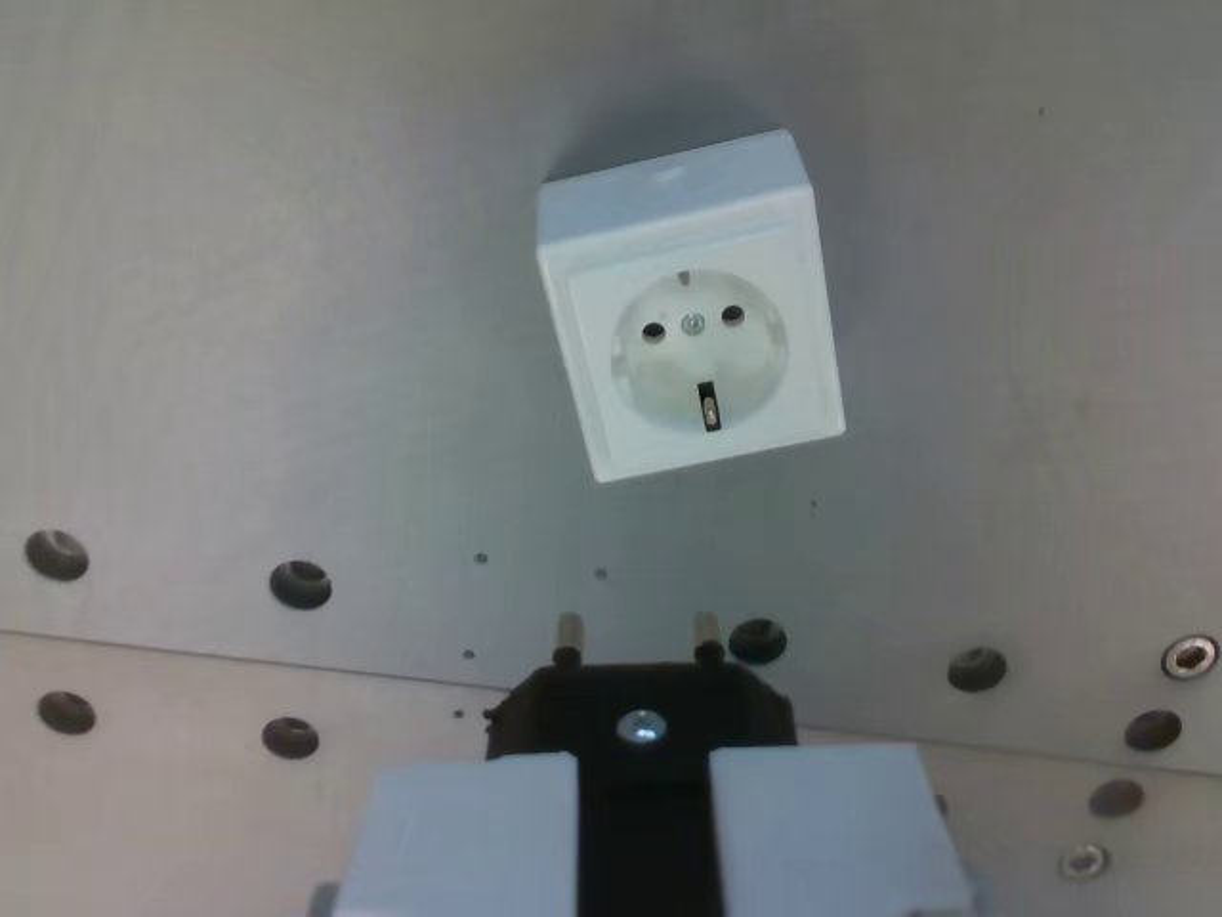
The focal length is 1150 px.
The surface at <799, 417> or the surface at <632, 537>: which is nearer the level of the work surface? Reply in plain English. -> The one that's lower is the surface at <632, 537>.
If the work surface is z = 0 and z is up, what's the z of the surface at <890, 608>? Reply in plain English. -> Measured up from the work surface, the surface at <890, 608> is at 0.0 cm.
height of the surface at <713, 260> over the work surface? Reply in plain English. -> Measured up from the work surface, the surface at <713, 260> is at 5.1 cm.
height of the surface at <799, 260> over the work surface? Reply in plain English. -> Relative to the work surface, the height of the surface at <799, 260> is 5.0 cm.
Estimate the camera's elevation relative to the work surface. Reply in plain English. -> The camera is 28.8 cm above the work surface.
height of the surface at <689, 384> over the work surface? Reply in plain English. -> Relative to the work surface, the height of the surface at <689, 384> is 3.6 cm.
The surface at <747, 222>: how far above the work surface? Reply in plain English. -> The surface at <747, 222> is 4.6 cm above the work surface.
